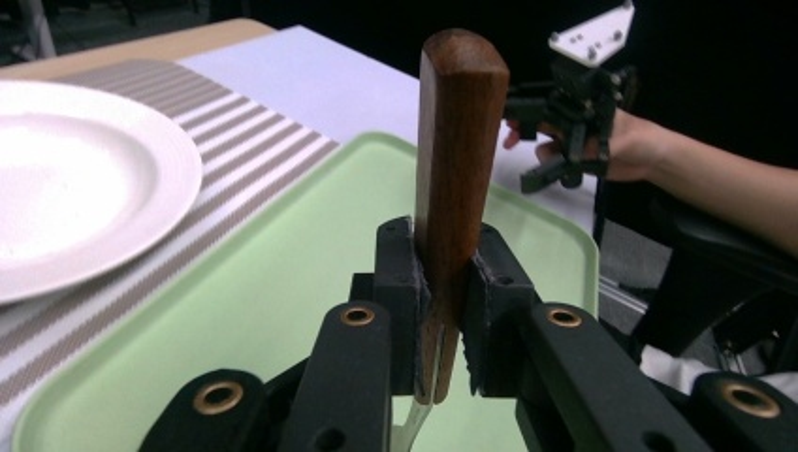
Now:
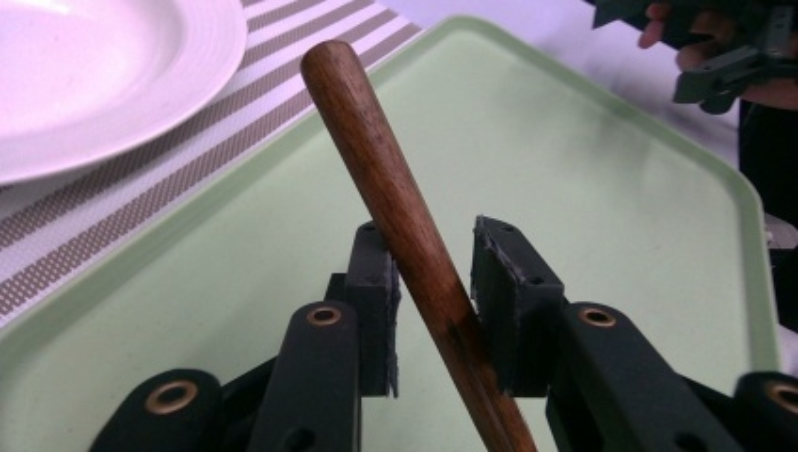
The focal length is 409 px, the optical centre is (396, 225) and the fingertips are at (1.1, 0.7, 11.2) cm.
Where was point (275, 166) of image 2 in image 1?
[233, 255]
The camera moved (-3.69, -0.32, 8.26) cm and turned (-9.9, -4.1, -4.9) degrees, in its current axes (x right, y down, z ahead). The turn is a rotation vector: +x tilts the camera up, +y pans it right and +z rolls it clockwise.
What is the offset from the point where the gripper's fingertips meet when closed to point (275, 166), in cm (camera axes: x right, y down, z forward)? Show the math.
Same point in image 1: (233, 255)
Lens distortion: small, but the parallax is too slight for a reliable depth
Depth ≈ 19.5 cm
Right of the camera = (x - centre x) · depth / focal length = (275 - 396) · 19.5 / 409 = -5.8 cm
Down from the camera = (y - centre y) · depth / focal length = (166 - 225) · 19.5 / 409 = -2.8 cm
From the fingertips = (right, down, depth) - fingertips = (-5.8, -2.8, 19.5) - (1.1, 0.7, 11.2) = (-6.9, -3.5, 8.3) cm
Would the fingertips close on that exact spot? no
